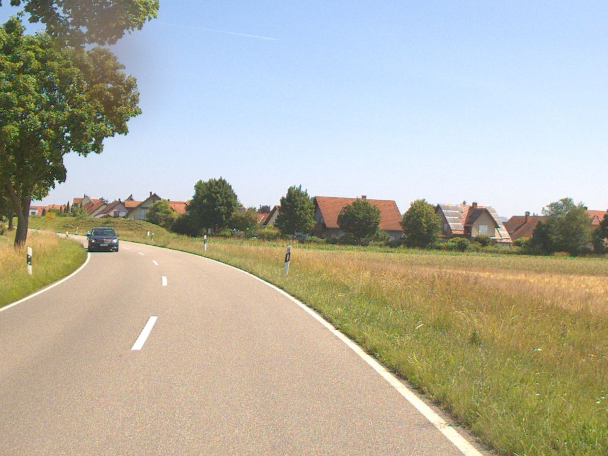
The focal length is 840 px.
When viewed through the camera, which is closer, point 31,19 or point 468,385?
point 468,385

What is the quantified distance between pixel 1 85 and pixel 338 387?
30640 millimetres

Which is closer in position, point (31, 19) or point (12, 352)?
point (12, 352)

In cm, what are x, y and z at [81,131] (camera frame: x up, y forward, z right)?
(394, 3578, -959)

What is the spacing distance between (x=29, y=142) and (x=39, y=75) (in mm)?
3091

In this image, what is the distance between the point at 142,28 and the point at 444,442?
10.8 m

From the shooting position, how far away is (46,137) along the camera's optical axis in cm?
3688

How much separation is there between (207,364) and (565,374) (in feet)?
12.5

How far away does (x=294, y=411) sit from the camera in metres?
7.15

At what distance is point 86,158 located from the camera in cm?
3608

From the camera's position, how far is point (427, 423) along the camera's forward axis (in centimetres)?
679

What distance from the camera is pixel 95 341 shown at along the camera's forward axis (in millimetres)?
11376

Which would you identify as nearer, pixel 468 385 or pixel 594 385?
pixel 468 385

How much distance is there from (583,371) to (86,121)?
30562 mm

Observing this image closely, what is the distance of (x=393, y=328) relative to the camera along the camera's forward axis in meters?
11.6

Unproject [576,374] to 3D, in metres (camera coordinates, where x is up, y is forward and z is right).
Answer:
(-1.38, 8.47, 2.69)

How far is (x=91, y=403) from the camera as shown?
7275 millimetres

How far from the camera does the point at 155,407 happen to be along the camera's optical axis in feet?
23.7

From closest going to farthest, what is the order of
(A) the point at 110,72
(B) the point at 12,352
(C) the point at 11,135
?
1. (B) the point at 12,352
2. (C) the point at 11,135
3. (A) the point at 110,72

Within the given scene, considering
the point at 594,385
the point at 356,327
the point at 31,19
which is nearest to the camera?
the point at 594,385

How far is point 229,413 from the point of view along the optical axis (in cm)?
701

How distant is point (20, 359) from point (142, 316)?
16.0 ft

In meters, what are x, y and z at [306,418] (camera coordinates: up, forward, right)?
(-1.48, 6.85, 0.02)
